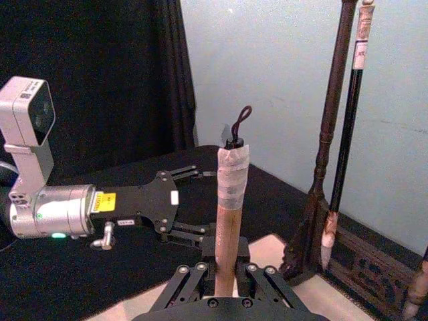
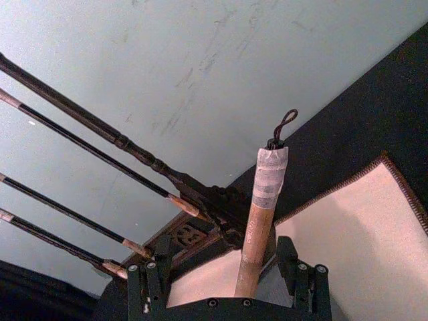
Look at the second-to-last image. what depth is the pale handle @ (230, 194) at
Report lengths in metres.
0.113 meters
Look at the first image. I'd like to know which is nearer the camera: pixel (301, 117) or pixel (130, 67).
Pixel (301, 117)
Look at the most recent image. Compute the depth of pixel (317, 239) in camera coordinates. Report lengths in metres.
0.254 meters
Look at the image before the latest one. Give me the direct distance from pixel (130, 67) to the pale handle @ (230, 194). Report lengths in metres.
0.788 meters
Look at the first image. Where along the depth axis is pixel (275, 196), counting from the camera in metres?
0.545 meters
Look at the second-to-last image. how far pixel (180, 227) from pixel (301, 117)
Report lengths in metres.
0.347 meters
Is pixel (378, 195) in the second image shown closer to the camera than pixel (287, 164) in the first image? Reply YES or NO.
YES
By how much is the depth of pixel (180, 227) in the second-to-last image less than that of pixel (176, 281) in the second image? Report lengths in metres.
0.173 meters
